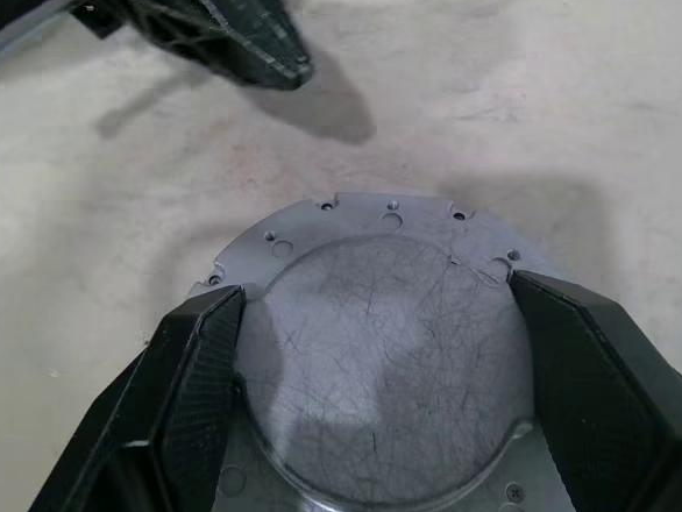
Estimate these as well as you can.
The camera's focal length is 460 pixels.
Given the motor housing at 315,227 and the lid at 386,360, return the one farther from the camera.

motor housing

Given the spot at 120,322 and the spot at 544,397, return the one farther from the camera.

spot at 120,322

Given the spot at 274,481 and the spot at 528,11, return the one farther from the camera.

spot at 528,11

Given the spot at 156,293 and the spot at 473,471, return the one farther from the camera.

spot at 156,293

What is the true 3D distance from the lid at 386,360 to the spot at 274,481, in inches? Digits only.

1.2

